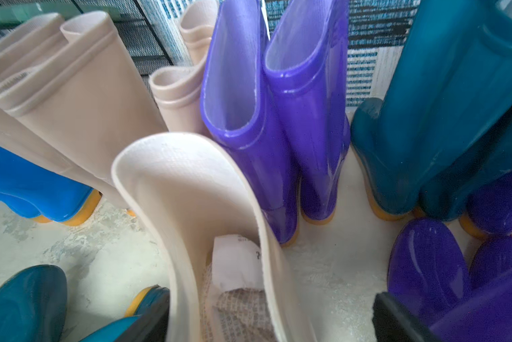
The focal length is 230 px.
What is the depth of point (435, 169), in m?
0.246
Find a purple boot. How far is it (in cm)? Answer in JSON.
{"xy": [305, 61], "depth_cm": 14.7}
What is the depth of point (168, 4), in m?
0.443
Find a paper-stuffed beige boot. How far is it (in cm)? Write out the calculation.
Position in the image: (81, 99)
Endpoints: (46, 141), (130, 57)
Apparent size = sqrt((130 - 46)^2 + (141 - 57)^2) = 119 px
Physical size: about 13.0 cm
Depth = focal length * physical size / apparent size = 230 * 13.0 / 119 = 25.1 cm
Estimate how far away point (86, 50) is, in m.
0.238
